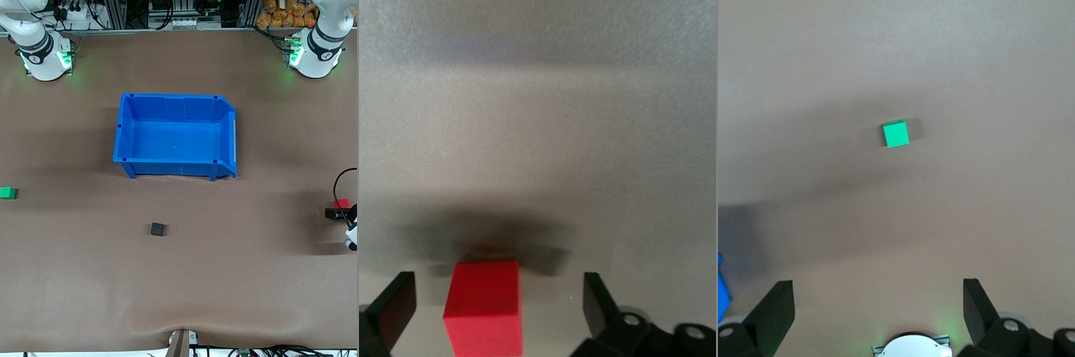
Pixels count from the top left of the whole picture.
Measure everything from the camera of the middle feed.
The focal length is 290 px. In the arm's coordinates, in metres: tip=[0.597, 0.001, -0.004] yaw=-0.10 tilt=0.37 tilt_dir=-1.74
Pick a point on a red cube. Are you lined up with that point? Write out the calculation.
Red cube: at (484, 307)
Where the gripper would land: (499, 290)
Error right in the picture ~ -0.003 m
Error up in the picture ~ 0.024 m (measured in the arm's xy plane; from this camera angle, the point appears below the landing spot)
Picture right, in the arm's axes = (cos(yaw), sin(yaw)) = (cos(-0.10), sin(-0.10)) = (0.995, -0.100)
Picture up, in the arm's axes = (-sin(yaw), cos(yaw)) = (0.100, 0.995)
Move = error right * picture right + error up * picture up = -0.003 * (0.995, -0.100) + 0.024 * (0.100, 0.995) = (-0.001, 0.024) m
Target = tip + move = (0.597, 0.001) + (-0.001, 0.024) = (0.596, 0.025) m
Distance to move = sqrt((-0.001)**2 + 0.024**2) = 0.024 m
Lined up (within 0.02 m)? 0.024 >= 0.02, so no
